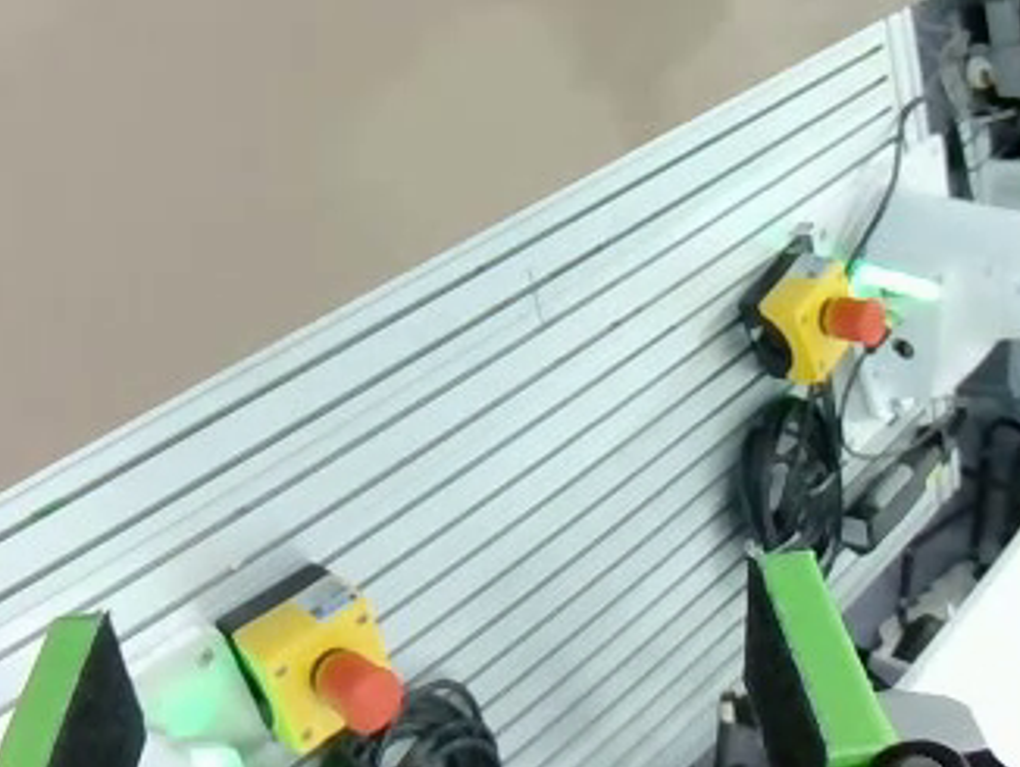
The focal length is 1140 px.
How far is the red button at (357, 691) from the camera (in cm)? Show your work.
Physical size ≈ 5.2 cm
Edges: (314, 670), (398, 712)
Size in pixels = √((398 − 314)² + (712 − 670)²) = 94 px
Distance = focal length × physical size ÷ size in pixels = 1140 × 5.2 ÷ 94 = 63.1 cm
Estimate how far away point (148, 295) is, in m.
0.438
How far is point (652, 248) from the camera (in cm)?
81.8
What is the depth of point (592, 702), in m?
0.858
